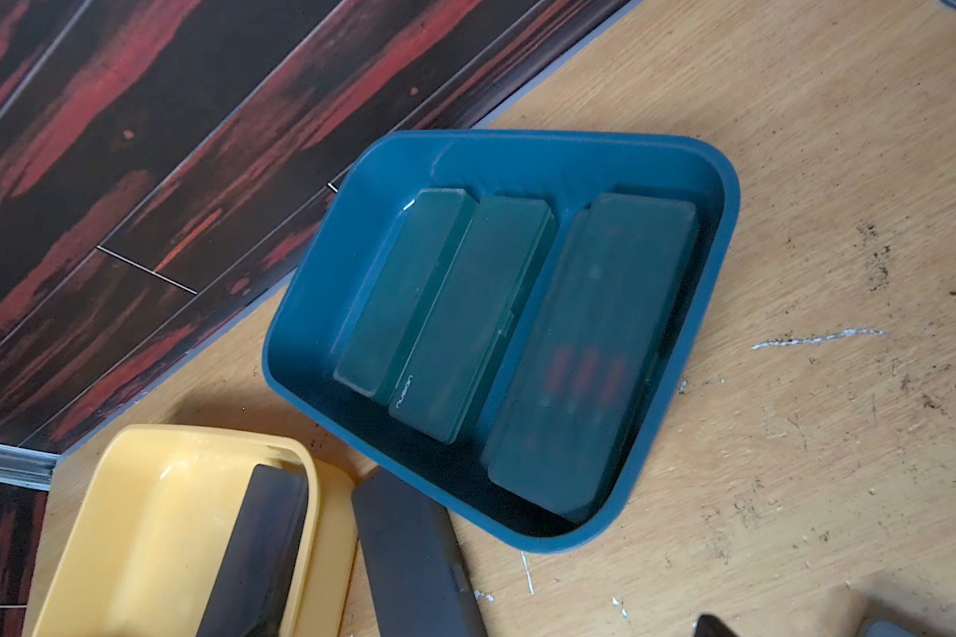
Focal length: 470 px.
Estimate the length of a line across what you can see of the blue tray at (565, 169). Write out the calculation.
Actual size ≈ 24.5 cm
Edge pixels: (415, 487), (575, 133)
Size in the image = √((575 − 415)² + (487 − 133)²) = 388 px
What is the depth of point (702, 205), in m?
0.29
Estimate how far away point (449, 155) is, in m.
0.41
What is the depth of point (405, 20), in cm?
41.9
